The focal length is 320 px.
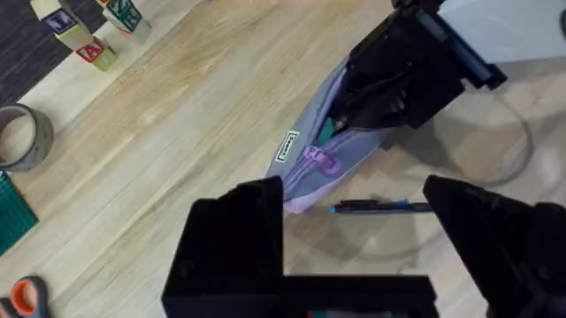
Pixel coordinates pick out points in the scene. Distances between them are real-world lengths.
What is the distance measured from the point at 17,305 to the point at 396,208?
489 millimetres

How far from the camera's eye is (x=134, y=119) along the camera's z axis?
456 millimetres

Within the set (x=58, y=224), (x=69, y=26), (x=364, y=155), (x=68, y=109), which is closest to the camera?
(x=364, y=155)

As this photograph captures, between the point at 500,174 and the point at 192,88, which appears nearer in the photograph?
the point at 500,174

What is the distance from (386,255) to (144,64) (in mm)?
424

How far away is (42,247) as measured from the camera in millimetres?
431

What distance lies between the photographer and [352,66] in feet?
0.928

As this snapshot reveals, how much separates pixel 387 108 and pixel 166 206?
30.1 cm

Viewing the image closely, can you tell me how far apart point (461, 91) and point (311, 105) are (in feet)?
0.484

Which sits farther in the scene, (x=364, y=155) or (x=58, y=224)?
(x=58, y=224)

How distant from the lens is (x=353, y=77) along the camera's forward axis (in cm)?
28.8

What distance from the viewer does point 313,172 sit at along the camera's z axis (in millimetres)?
338

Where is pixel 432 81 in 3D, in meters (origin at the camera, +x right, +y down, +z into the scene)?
(0.126, -0.067, 0.268)

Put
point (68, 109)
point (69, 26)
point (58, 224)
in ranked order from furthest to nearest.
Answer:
point (68, 109)
point (58, 224)
point (69, 26)

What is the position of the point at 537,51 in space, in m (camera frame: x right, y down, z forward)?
(0.148, -0.064, 0.186)

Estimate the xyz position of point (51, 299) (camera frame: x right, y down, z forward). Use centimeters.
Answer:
(-29.6, 17.7, 41.6)

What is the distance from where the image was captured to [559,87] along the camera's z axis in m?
0.407

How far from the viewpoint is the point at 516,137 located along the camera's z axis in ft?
1.311

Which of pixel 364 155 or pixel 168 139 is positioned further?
pixel 168 139

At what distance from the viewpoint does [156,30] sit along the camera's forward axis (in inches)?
19.01

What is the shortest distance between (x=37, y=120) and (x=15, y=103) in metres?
0.044

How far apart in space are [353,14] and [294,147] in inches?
9.26

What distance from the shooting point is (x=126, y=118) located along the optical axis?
0.458 metres
